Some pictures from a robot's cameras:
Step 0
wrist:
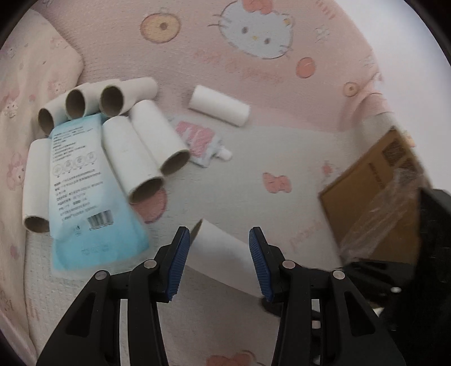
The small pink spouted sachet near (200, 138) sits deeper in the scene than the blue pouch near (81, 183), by 4.4 in.
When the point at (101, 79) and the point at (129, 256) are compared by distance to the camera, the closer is the point at (129, 256).
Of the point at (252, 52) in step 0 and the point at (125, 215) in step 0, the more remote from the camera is the point at (252, 52) in step 0.
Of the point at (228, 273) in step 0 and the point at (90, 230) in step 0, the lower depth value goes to the point at (90, 230) in step 0.
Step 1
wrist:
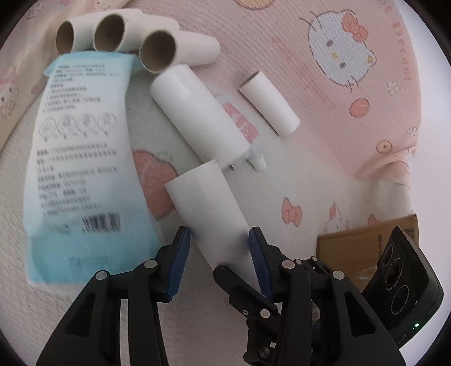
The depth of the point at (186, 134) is 5.1 in.
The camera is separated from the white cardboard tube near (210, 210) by 4.3 in.
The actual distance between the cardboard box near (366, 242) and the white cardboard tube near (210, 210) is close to 9.8 in.
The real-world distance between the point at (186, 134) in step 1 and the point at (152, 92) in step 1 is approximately 2.0 in.
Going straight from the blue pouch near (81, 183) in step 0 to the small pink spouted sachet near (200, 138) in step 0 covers 6.1 in.
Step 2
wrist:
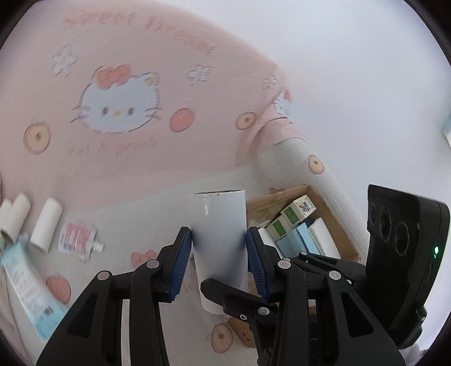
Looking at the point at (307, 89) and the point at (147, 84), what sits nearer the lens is the point at (147, 84).
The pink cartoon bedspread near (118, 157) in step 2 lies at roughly 13.1 in from the camera.
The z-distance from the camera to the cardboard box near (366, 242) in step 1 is 7.3 in.
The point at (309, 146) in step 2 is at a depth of 17.9 in.
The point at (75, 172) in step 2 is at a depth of 10.3 in.
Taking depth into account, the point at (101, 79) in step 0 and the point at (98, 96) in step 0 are 4.1 in apart.
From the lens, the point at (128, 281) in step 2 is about 2.7 in away.
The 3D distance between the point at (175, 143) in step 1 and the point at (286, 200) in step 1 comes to 6.4 in.
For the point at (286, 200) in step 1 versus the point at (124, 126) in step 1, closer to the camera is the point at (124, 126) in step 1.
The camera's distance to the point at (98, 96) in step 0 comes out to 5.8 in.
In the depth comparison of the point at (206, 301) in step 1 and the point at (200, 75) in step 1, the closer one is the point at (206, 301) in step 1.
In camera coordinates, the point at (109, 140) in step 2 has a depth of 11.8 in.
